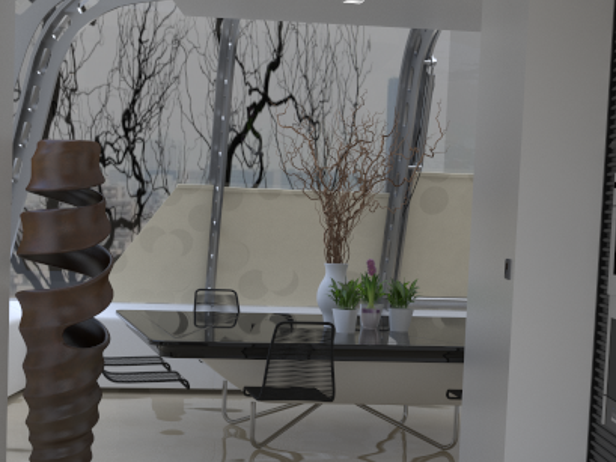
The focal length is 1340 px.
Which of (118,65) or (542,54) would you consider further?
(118,65)

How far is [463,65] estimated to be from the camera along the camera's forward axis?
11418mm

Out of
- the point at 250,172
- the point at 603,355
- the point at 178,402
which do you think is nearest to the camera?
the point at 603,355

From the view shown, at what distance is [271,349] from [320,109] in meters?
4.18

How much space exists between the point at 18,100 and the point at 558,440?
6983 mm

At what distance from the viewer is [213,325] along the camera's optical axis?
8.81 m

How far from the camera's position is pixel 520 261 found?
4.58 metres

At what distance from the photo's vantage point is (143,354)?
10.9 metres

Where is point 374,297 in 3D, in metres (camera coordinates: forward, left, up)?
(9.31, -0.45, -0.46)

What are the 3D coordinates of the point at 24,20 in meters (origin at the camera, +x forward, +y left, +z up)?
(9.13, 1.93, 1.44)

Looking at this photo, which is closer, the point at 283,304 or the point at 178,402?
the point at 178,402

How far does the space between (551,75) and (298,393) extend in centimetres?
342

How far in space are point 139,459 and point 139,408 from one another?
2169 millimetres

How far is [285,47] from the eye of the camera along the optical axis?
1103 cm

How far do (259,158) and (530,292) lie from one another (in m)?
6.88

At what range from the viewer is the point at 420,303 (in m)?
11.8

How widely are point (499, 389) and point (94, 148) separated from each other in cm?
263

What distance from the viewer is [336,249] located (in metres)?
9.10

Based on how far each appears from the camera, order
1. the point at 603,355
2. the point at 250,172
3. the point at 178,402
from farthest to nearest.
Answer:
the point at 250,172 → the point at 178,402 → the point at 603,355

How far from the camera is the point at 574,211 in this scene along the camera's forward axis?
4583 mm

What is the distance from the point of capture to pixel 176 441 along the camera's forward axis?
865cm

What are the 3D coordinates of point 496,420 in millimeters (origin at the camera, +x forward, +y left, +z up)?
(4846, -675, -685)
